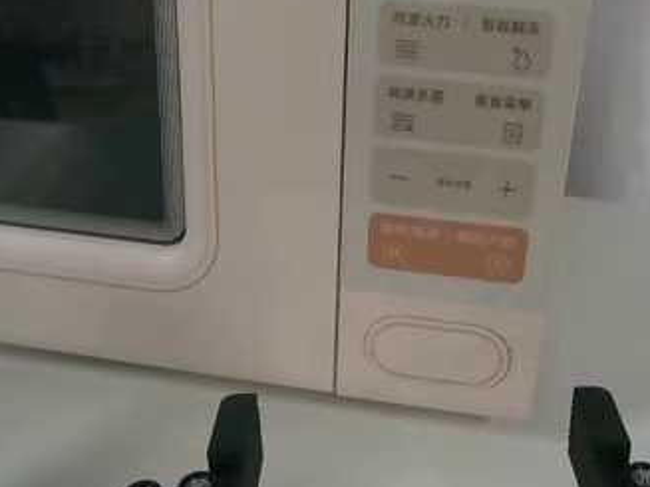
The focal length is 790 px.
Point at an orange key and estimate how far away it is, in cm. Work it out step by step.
Location: (450, 249)
Opposite edges: (370, 239), (525, 256)
Size in the image = sqrt((525 - 370)^2 + (256 - 239)^2) = 156 px
True size: about 5.6 cm
Depth = focal length * true size / size in the image = 790 * 5.6 / 156 = 28.4 cm
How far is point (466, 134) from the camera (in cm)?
27.0
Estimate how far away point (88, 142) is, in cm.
30.6
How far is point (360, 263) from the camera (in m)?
0.296
